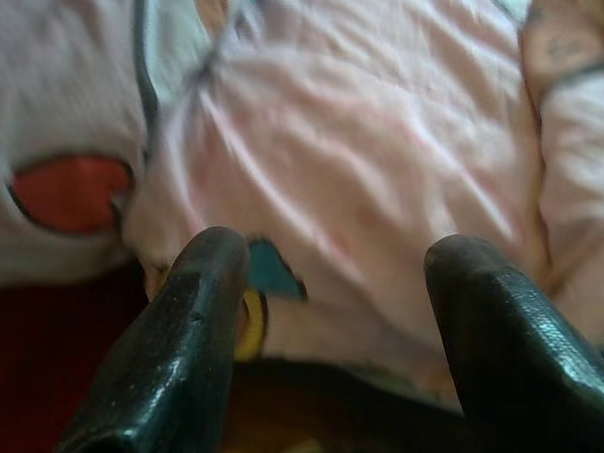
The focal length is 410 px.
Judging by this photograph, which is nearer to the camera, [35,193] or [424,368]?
[35,193]

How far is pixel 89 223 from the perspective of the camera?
0.24 meters

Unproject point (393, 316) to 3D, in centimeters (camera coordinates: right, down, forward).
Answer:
(5.3, 5.2, 23.4)

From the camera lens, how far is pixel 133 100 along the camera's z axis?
0.721 ft

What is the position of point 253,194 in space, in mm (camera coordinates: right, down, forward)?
(-28, -18, 231)

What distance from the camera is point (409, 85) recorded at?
0.862ft

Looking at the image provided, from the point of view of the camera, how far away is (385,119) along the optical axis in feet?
0.80

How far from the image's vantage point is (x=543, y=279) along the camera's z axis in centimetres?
20.2

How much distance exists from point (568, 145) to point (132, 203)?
0.815ft

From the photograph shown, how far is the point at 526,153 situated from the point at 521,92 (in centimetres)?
5.2

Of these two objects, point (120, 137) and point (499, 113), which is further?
point (499, 113)

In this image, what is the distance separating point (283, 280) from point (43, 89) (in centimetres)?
15.9

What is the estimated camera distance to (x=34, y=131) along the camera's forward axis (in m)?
0.20

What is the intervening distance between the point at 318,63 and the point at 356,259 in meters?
0.13

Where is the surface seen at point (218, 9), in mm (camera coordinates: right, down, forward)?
(-54, -139, 258)

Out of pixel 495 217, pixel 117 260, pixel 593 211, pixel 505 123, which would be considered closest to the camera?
pixel 593 211

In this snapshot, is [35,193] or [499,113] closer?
[35,193]

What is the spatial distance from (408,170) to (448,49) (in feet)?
0.38

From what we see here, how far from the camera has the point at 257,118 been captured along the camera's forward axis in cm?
24.5

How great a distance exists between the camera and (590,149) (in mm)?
209

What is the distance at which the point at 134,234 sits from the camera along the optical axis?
0.24m

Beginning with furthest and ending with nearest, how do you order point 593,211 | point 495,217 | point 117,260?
point 117,260
point 495,217
point 593,211

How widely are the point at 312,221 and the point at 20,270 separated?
17.9cm
